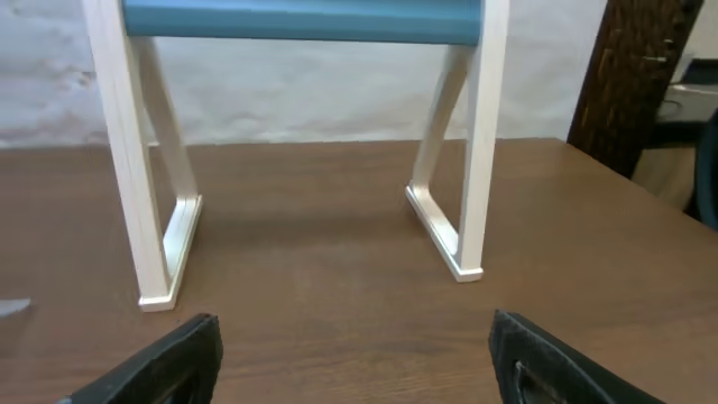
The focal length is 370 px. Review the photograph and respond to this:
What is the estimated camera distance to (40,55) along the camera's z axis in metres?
0.50

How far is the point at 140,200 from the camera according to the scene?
28.3 centimetres

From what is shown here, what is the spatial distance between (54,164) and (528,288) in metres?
0.64

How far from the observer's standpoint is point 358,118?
25.05 inches

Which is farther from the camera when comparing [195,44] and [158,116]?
[195,44]

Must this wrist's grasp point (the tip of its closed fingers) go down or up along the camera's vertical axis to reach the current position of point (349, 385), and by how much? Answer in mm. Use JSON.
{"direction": "down", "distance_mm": 103}

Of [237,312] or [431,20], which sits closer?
[431,20]

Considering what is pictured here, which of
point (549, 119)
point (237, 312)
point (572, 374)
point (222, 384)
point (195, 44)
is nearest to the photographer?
point (572, 374)

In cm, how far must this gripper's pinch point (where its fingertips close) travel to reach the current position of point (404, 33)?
25.0

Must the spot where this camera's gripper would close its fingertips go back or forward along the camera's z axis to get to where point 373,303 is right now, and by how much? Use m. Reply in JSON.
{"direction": "forward", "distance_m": 0.241}

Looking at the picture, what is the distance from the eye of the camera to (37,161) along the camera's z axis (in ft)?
1.72

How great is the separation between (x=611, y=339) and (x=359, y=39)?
333mm

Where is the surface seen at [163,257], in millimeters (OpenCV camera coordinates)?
(-163, 44, 309)

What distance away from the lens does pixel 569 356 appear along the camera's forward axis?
7.1cm

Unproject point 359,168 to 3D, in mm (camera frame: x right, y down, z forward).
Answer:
(4, -56, 567)

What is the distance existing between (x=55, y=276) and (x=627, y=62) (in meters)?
0.92

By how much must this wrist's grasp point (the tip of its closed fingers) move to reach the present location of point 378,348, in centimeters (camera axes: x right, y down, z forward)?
(1.8, 8.7, 20.1)

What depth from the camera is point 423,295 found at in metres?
0.35

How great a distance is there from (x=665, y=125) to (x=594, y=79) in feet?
0.80

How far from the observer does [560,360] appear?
72 millimetres

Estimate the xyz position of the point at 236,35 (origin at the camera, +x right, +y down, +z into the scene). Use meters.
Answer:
(-0.088, -0.125, 0.268)

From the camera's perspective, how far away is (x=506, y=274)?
0.38 m

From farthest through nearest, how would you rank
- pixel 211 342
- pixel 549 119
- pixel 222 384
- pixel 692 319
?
1. pixel 549 119
2. pixel 692 319
3. pixel 222 384
4. pixel 211 342

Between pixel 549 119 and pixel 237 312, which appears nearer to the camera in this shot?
pixel 237 312

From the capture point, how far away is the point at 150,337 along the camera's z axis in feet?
0.97

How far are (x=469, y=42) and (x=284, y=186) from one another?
30.4cm

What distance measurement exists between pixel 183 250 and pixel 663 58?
0.88m
